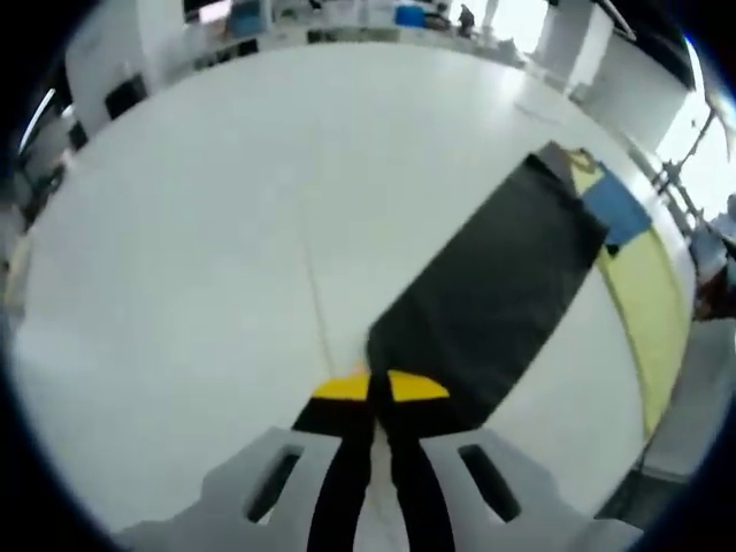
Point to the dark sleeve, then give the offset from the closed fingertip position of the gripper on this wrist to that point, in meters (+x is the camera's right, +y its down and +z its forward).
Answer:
(489, 305), offset (0.075, -0.028, 0.020)

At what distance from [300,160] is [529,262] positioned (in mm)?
217

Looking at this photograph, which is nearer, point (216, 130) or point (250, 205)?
point (250, 205)

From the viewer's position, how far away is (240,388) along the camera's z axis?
0.113 metres

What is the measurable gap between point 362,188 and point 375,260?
69 mm

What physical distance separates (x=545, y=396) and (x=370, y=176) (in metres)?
0.220

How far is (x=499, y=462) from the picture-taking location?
0.043 m

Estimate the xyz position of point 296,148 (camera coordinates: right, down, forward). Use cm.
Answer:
(-8.0, -12.0, 21.3)

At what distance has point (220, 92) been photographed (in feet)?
1.024

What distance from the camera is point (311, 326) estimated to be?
0.136 metres

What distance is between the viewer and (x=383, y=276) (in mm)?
155

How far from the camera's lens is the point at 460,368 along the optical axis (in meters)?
0.124

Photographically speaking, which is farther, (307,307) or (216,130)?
(216,130)

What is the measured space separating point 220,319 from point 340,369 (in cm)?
8.4

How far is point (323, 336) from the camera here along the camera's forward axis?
0.134 metres

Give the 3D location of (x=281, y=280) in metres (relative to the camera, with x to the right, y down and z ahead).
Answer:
(-0.061, 0.006, 0.148)

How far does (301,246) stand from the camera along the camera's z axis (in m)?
0.161

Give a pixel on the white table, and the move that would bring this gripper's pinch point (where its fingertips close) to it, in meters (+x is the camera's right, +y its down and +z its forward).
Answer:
(207,230), offset (-0.133, -0.082, 0.036)

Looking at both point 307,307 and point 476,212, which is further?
point 476,212
